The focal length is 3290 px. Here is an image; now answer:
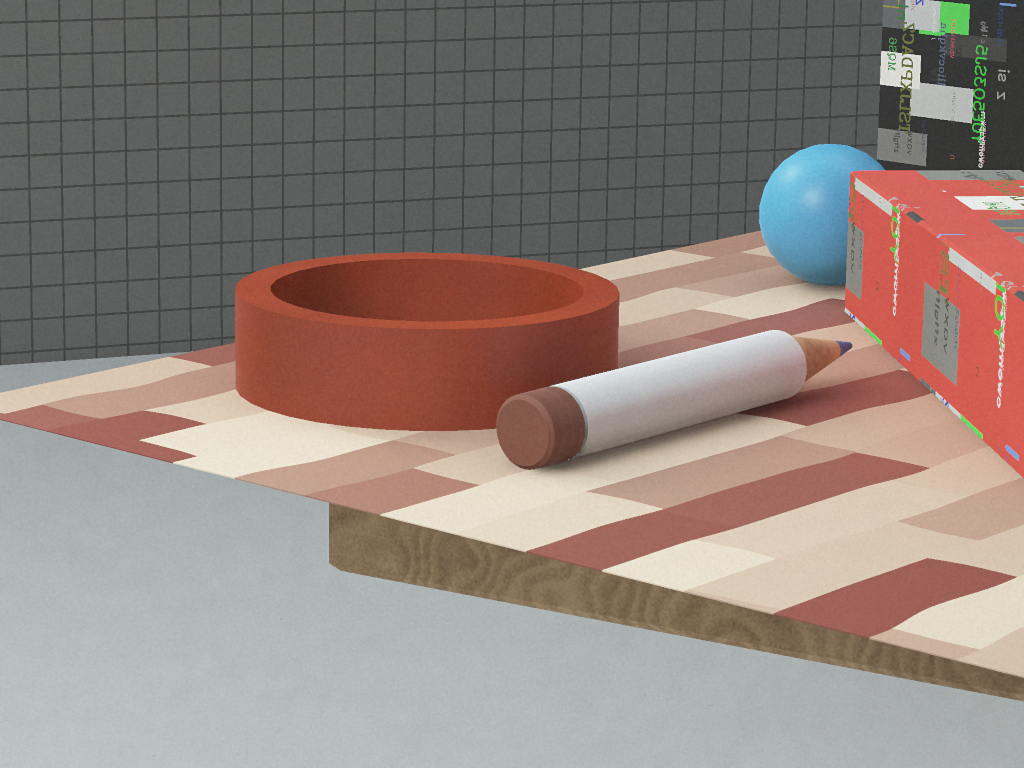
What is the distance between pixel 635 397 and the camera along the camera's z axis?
73.8 centimetres

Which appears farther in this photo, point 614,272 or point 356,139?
point 356,139

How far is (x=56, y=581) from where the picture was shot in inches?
109.64

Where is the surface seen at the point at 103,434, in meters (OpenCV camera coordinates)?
(-0.093, 0.012, 0.749)

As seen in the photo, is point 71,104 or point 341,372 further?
point 71,104

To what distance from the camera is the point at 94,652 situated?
2.596m

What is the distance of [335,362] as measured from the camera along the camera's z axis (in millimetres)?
757

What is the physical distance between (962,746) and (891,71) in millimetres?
1429

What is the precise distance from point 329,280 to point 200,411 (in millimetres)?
68

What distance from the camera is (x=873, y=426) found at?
76.8 centimetres

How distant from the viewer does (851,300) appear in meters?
0.883

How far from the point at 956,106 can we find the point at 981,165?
0.067 ft

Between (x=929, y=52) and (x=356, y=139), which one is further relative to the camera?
(x=356, y=139)

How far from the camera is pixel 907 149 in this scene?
1.046m

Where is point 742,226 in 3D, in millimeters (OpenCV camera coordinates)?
(273, -187, 3895)

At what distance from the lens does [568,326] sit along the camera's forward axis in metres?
0.766

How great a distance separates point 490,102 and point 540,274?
2929mm
